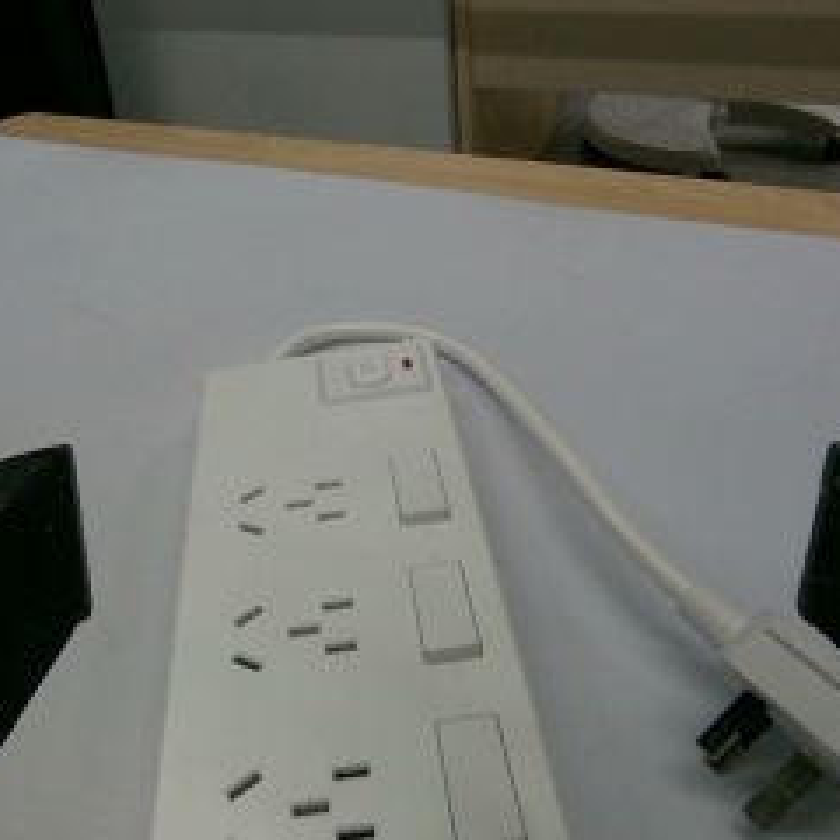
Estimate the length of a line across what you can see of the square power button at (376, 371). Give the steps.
Physical size ≈ 3.7 cm
Opposite edges: (324, 379), (428, 364)
Apparent size = √((428 − 324)² + (379 − 364)²) = 105 px
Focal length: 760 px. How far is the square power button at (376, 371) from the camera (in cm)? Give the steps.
Depth = focal length × physical size / apparent size = 760 × 3.7 / 105 = 26.8 cm
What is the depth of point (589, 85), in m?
1.435
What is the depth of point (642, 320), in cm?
32.1
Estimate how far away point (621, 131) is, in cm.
179.9
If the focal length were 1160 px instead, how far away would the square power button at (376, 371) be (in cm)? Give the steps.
Depth = focal length × physical size / apparent size = 1160 × 3.7 / 105 = 40.9 cm
